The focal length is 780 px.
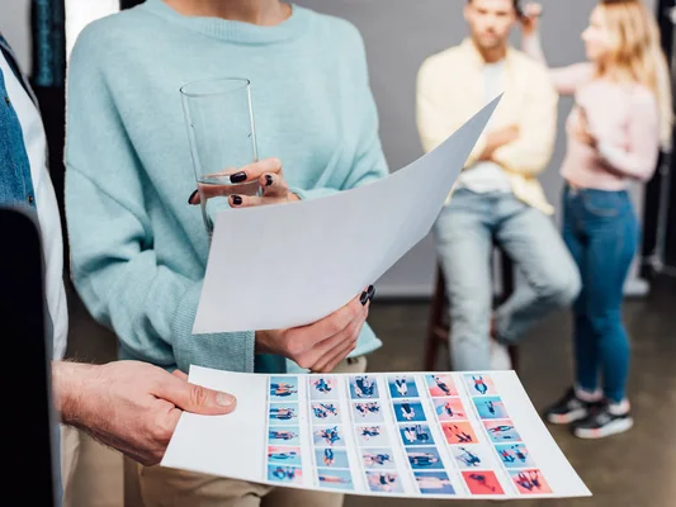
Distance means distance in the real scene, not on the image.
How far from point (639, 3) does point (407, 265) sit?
1.95 metres

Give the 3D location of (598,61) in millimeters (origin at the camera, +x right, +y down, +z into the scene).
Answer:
(982, -726, 2941)

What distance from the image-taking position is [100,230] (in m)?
0.97

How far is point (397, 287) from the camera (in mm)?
4452

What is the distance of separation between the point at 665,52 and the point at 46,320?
4.67 m

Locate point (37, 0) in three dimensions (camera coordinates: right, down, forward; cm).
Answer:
(-136, -114, 350)

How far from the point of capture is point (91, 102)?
100 cm

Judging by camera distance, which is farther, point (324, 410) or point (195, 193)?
point (195, 193)

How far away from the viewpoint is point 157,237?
103 centimetres

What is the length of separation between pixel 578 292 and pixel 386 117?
1.77m

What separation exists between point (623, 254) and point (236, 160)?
2.27m

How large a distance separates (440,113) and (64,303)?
185 centimetres

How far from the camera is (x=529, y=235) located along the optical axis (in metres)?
2.58

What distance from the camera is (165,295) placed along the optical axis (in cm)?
95

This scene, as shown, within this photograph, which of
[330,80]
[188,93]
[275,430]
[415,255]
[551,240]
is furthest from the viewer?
[415,255]

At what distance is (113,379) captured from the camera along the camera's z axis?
0.75 m

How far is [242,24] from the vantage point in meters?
1.07

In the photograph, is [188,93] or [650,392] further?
[650,392]

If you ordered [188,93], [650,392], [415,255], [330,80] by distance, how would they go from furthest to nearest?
1. [415,255]
2. [650,392]
3. [330,80]
4. [188,93]

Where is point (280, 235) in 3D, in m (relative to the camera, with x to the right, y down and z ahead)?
(-0.05, -0.02, 0.71)

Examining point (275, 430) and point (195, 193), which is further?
point (195, 193)

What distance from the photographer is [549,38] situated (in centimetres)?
418

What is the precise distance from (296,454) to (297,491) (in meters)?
0.46
